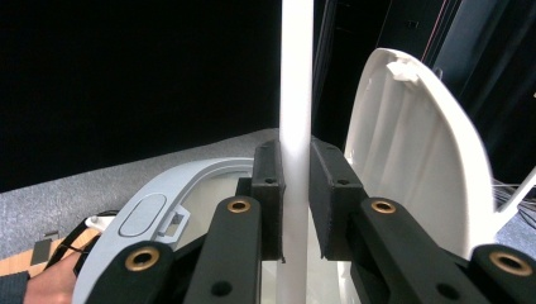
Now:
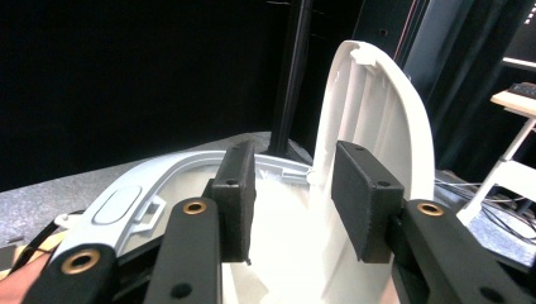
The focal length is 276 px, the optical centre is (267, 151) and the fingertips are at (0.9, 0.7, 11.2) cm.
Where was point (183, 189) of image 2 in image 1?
[208, 197]
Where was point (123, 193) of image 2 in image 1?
[148, 202]
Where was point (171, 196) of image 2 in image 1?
[195, 206]
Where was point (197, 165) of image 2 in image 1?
[220, 172]
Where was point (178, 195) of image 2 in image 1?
[203, 204]
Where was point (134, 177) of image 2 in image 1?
[159, 185]
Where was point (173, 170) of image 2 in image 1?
[198, 178]
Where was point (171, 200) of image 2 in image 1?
[195, 210]
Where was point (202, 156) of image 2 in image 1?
[225, 163]
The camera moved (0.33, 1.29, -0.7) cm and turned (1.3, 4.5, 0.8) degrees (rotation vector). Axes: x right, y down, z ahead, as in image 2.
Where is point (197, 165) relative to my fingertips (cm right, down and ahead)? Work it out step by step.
Match in image 1: (220, 172)
Lens distortion: small
With the camera's turn undone = (220, 172) rotated by (-1.3, -4.5, -0.8) degrees = (198, 180)
Disparity in y = 180 − 165 = 15 px
Pixels from centre = 180 − 151 = 29 px
Depth = (focal length × move down − pixels from centre × move ahead) ÷ disparity = (276 × 1.29 − 29 × (-0.7)) ÷ 15 = (356.04 − (-20.3)) ÷ 15 = 376.34 ÷ 15 = 25.1 cm
Right of the camera = (x − centre x) × depth ÷ focal length = (197 − 267) × 25.1 ÷ 276 = -6.4 cm
Down from the camera = (y − centre y) × depth ÷ focal length = (165 − 151) × 25.1 ÷ 276 = 1.3 cm
Offset = (right, down, depth) − fingertips = (-6.4, 1.3, 25.1) − (0.9, 0.7, 11.2) = (-7.3, 0.6, 13.9) cm
Between the fingers? no
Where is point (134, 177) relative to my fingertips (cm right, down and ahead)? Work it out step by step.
Match in image 1: (159, 185)
Lens distortion: small
With the camera's turn undone = (159, 185) rotated by (-1.3, -4.5, -0.8) degrees = (133, 194)
Disparity in y = 194 − 177 = 17 px
Pixels from centre = 194 − 151 = 43 px
Depth = (focal length × move down − pixels from centre × move ahead) ÷ disparity = (276 × 1.29 − 43 × (-0.7)) ÷ 17 = (356.04 − (-30.1)) ÷ 17 = 386.14 ÷ 17 = 22.7 cm
Right of the camera = (x − centre x) × depth ÷ focal length = (134 − 267) × 22.7 ÷ 276 = -10.9 cm
Down from the camera = (y − centre y) × depth ÷ focal length = (177 − 151) × 22.7 ÷ 276 = 2.1 cm
Offset = (right, down, depth) − fingertips = (-10.9, 2.1, 22.7) − (0.9, 0.7, 11.2) = (-11.8, 1.4, 11.5) cm
Between the fingers? no
